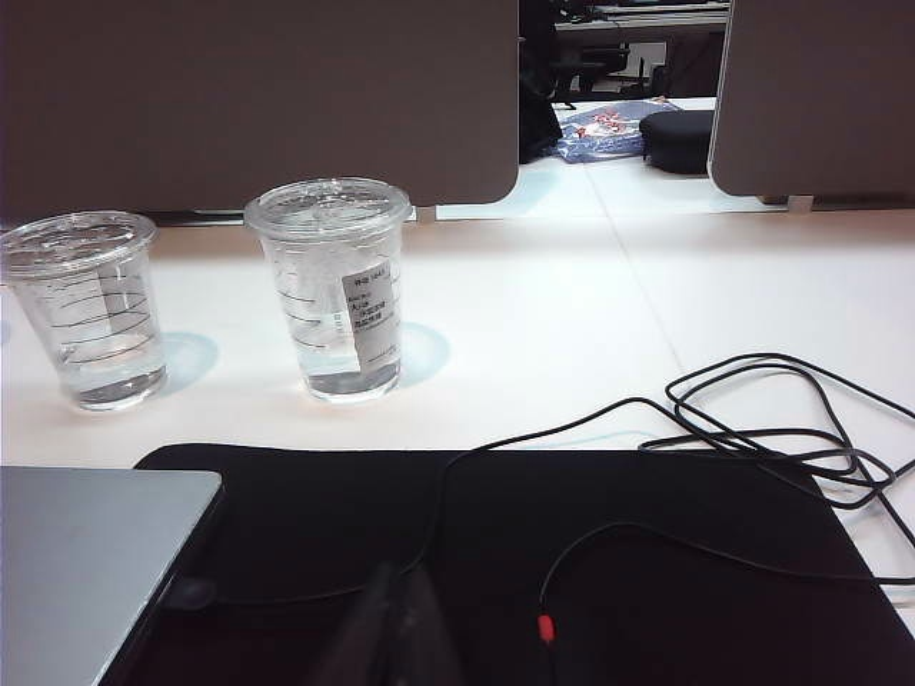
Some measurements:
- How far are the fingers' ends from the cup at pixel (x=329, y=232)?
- approximately 28.4 centimetres
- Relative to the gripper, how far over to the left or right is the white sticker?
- left by 5.5 centimetres
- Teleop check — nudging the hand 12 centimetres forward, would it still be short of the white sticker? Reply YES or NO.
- YES
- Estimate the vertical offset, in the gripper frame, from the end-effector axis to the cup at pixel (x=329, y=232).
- down by 5.3 centimetres
